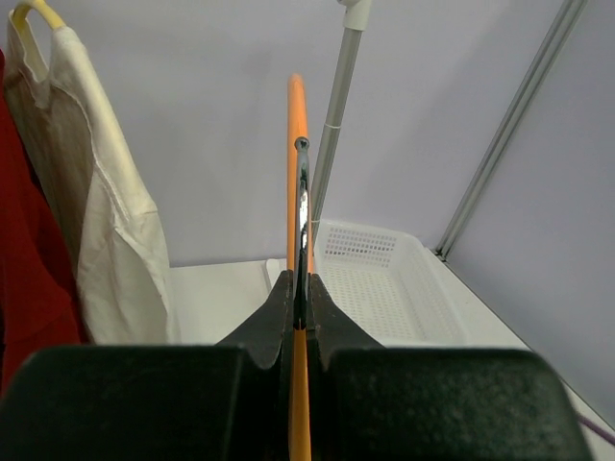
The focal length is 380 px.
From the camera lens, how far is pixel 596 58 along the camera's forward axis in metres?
0.742

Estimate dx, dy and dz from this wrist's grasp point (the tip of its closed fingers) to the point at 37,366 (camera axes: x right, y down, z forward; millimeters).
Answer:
(-22, -8, -116)

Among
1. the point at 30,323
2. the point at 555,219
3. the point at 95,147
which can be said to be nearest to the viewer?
the point at 30,323

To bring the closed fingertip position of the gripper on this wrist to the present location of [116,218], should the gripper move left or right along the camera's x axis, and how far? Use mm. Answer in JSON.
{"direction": "left", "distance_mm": 117}

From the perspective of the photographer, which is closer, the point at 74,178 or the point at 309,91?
the point at 74,178

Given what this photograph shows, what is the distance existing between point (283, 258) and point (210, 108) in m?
0.382

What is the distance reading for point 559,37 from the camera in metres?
0.786

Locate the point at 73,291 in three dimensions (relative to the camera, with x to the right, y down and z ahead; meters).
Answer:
(-0.173, 0.042, 0.272)

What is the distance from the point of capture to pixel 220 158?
2.205ft

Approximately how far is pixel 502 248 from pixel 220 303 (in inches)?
27.94

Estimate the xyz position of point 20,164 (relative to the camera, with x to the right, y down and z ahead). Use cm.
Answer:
(-17.1, -4.1, 21.9)

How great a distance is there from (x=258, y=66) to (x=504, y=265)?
758mm

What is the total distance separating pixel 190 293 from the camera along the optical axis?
71.7cm

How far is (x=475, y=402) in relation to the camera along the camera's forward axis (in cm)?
3.1

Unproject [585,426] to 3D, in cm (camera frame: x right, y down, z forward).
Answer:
(47.9, 33.4, 64.2)

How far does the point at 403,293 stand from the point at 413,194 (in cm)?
25.3

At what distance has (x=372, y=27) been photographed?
2.107ft

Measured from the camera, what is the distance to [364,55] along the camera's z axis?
66.7 centimetres

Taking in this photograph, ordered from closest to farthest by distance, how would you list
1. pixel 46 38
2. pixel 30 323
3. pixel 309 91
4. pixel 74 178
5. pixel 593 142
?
pixel 30 323, pixel 74 178, pixel 46 38, pixel 309 91, pixel 593 142

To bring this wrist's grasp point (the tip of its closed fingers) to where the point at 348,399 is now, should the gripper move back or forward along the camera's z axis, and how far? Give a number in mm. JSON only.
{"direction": "back", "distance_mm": 115}

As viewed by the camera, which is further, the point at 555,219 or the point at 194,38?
the point at 555,219

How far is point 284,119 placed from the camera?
0.677 metres

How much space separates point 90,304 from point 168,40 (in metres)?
0.424

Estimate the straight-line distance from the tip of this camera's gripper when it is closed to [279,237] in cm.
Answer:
69.5

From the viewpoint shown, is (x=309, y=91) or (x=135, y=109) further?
(x=309, y=91)

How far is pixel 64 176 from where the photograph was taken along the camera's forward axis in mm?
346
